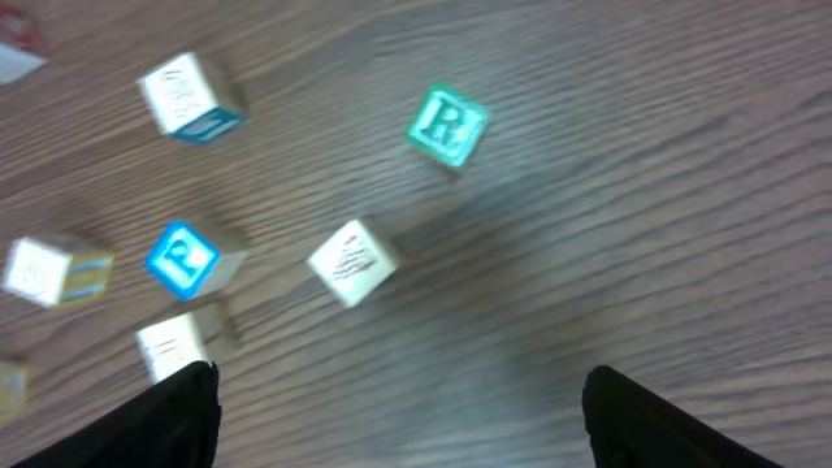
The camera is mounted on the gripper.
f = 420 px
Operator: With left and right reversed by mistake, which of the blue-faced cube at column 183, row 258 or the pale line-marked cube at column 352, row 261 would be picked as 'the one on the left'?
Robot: the pale line-marked cube
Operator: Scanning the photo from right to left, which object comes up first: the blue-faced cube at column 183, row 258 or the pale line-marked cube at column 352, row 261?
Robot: the pale line-marked cube
